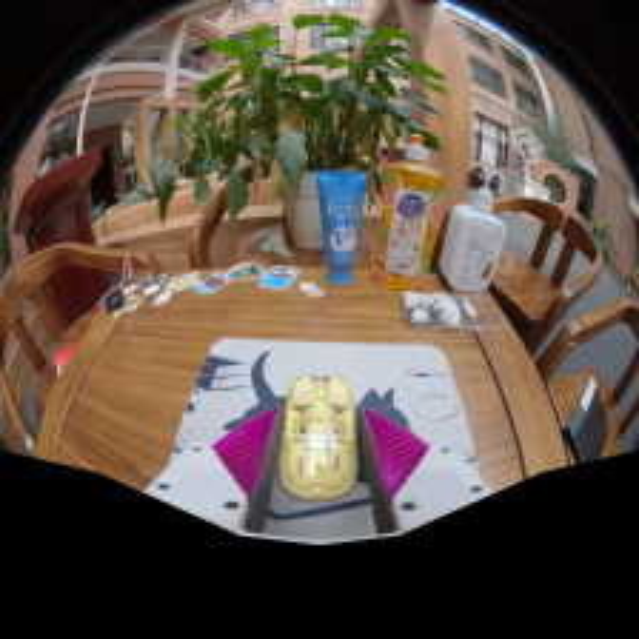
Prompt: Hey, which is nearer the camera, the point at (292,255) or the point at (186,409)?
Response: the point at (186,409)

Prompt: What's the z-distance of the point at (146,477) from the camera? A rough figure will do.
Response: 14 cm

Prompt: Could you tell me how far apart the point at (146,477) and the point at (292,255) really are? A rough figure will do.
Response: 77 cm

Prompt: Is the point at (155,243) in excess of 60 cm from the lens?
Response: yes

